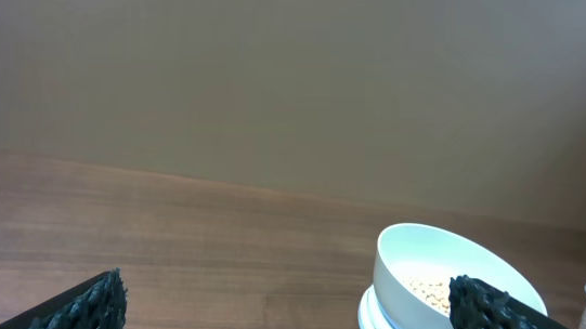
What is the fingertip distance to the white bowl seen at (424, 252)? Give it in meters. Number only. 0.378
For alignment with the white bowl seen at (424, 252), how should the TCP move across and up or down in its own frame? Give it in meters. right 0.156; down 0.211
